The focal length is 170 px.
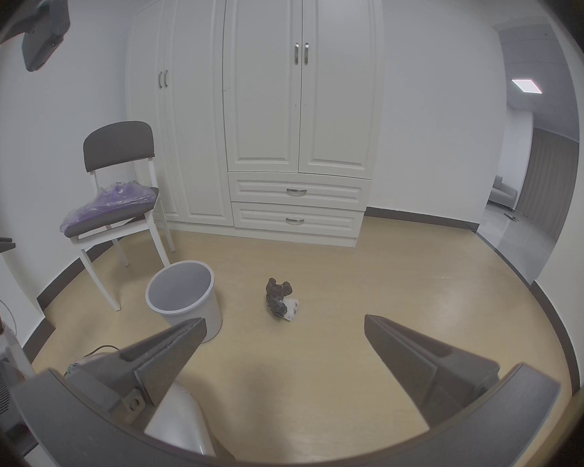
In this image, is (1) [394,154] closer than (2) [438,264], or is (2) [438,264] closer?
(2) [438,264]

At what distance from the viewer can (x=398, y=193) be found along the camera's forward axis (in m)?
1.395

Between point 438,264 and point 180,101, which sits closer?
point 180,101

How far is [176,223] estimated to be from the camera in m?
1.144

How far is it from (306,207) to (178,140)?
0.878m

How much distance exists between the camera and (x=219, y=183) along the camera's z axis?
3.120ft

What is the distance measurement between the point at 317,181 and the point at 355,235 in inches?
16.26

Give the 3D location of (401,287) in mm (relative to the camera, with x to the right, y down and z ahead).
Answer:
(574, 281, 791)

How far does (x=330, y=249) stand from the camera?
1.066 metres

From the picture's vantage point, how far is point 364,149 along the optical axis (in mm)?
779

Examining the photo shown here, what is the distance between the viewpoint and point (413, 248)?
1.111 metres

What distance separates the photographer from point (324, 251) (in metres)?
1.050

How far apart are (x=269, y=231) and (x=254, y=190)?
0.284 meters

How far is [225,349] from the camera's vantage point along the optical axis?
507 millimetres

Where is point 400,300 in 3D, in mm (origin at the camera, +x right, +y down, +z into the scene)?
(528, 320, 720)

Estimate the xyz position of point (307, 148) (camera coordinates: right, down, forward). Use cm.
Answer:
(8.3, -42.6, 81.3)

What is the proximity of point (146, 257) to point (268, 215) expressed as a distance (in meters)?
0.852

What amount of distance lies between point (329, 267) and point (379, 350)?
874 mm

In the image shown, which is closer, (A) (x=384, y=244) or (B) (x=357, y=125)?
(B) (x=357, y=125)

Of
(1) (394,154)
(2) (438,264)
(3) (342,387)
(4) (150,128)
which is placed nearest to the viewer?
(3) (342,387)

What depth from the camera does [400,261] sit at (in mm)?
984

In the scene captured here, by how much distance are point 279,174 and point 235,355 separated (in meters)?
0.843

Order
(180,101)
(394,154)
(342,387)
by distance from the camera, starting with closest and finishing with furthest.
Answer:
(342,387) → (180,101) → (394,154)
